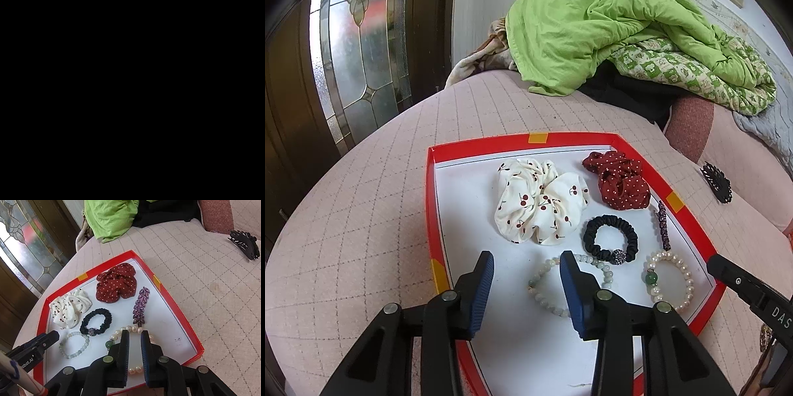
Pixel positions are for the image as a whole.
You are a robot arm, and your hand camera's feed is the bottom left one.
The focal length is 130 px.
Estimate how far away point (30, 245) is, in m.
0.574
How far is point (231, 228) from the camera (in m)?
0.262
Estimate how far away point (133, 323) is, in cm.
18.5
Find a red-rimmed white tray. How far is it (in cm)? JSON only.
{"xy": [194, 344], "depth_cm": 12.9}
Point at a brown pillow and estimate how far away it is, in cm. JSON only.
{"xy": [215, 207], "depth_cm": 25.4}
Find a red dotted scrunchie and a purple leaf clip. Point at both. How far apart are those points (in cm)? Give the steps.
Red dotted scrunchie: pixel (117, 285), depth ~ 20.6 cm
Purple leaf clip: pixel (141, 305), depth ~ 19.6 cm
Gap in the image plane ~ 4.8 cm
Depth gap = 20.6 - 19.6 = 1.0 cm
Total distance = sqrt(gap in the image plane**2 + depth gap**2) = sqrt(4.8**2 + 1.0**2) = 4.9 cm
